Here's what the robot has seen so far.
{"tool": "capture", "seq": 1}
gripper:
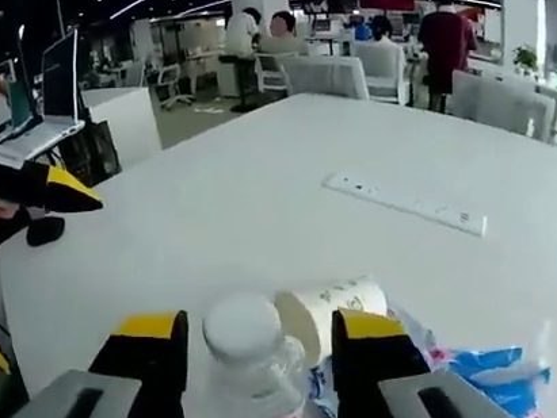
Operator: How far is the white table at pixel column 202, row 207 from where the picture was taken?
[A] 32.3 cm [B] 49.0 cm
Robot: [B] 49.0 cm
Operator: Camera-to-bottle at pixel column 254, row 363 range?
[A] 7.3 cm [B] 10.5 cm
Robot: [B] 10.5 cm
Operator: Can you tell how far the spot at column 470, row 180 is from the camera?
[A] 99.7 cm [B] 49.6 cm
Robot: [B] 49.6 cm
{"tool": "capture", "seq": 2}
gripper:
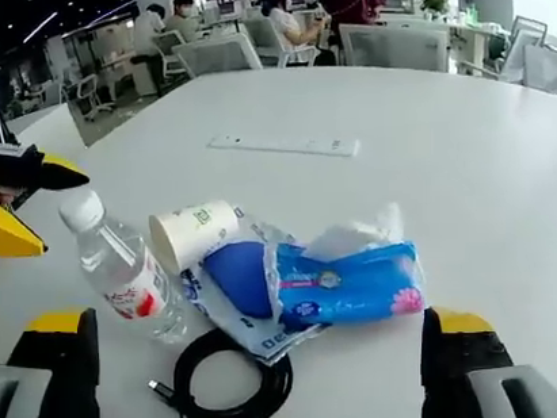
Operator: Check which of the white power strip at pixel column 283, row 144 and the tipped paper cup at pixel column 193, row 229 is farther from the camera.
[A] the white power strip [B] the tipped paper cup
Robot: [A] the white power strip
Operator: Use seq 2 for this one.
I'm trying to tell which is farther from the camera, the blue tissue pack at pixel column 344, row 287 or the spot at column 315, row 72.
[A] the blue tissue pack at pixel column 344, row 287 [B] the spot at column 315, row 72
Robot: [B] the spot at column 315, row 72
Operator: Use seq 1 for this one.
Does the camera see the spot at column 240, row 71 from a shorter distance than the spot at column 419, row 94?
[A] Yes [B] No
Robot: [B] No
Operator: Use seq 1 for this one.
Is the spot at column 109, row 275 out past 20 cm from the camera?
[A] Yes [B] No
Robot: [A] Yes
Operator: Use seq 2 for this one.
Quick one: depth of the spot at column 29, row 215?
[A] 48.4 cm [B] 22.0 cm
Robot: [A] 48.4 cm
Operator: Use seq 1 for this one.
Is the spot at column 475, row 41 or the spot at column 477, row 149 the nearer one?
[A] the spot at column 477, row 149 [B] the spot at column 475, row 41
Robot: [A] the spot at column 477, row 149
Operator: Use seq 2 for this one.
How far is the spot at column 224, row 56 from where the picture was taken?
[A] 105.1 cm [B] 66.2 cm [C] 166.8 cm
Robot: [A] 105.1 cm
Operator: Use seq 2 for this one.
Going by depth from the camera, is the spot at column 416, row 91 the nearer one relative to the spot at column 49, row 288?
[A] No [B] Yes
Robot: [A] No
